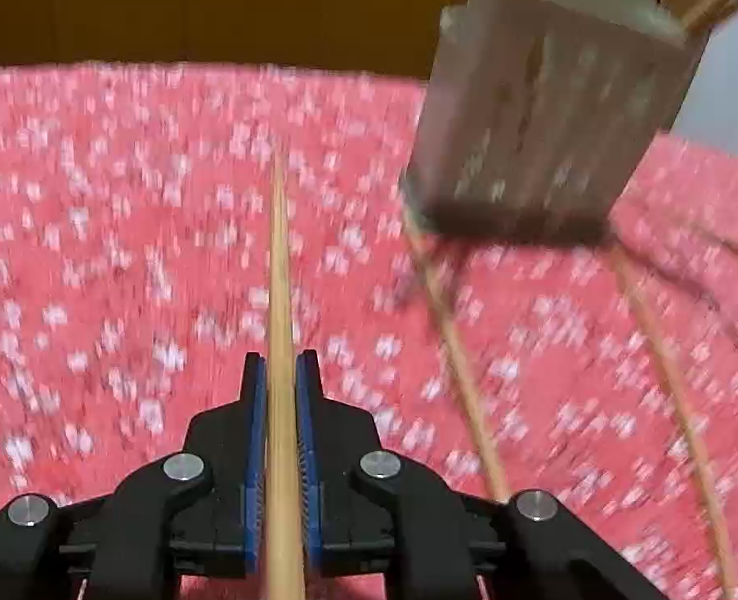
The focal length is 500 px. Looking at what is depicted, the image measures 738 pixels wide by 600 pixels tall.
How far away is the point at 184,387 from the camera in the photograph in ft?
0.61

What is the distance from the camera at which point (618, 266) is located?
292 millimetres

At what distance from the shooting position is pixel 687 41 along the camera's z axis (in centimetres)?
19.1

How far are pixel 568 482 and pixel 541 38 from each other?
0.611 ft

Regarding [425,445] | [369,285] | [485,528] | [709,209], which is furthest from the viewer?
[709,209]

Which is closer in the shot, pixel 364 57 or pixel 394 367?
pixel 394 367

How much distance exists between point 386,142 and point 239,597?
27.7 centimetres

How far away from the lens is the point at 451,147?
0.23m

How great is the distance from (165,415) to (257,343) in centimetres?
5.0

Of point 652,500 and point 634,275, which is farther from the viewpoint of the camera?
point 634,275

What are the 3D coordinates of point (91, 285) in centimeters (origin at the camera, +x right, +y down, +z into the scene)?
(-12.4, -0.4, 20.3)

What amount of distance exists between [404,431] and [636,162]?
19.9 cm

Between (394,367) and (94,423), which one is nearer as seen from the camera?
(94,423)

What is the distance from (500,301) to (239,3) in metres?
1.24

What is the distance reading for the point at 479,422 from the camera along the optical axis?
0.671ft

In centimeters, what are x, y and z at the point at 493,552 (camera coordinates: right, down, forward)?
(2.0, 3.9, 6.9)

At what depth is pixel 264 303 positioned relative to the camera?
0.22 m

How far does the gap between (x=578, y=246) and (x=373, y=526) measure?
0.883ft

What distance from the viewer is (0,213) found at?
21.4cm

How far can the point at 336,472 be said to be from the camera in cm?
7.9

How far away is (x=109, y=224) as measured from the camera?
22.7 centimetres

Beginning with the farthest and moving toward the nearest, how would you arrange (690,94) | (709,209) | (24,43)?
(690,94)
(24,43)
(709,209)

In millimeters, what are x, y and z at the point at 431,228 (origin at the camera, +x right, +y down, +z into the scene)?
(34, -38, 274)
